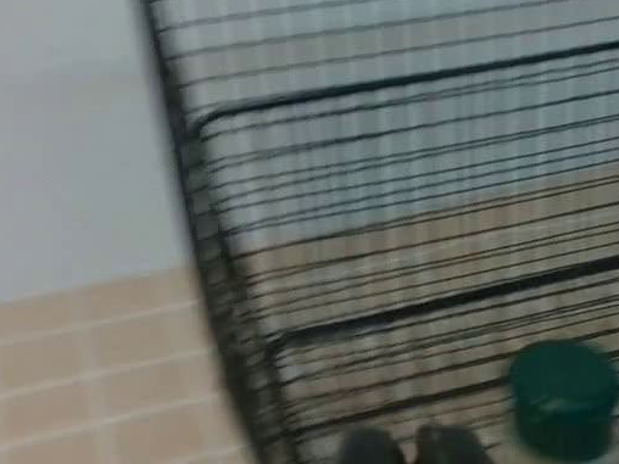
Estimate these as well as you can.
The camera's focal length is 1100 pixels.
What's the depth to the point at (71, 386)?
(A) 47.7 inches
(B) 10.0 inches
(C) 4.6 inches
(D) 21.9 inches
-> D
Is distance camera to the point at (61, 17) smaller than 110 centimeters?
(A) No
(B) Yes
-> B
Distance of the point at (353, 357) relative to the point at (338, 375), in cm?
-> 1.5 centimeters
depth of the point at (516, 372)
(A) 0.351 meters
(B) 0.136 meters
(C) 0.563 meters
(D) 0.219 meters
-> A
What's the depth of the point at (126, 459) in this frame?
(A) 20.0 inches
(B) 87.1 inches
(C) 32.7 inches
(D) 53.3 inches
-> A
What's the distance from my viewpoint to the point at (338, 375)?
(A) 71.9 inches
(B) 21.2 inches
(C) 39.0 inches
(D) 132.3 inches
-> B
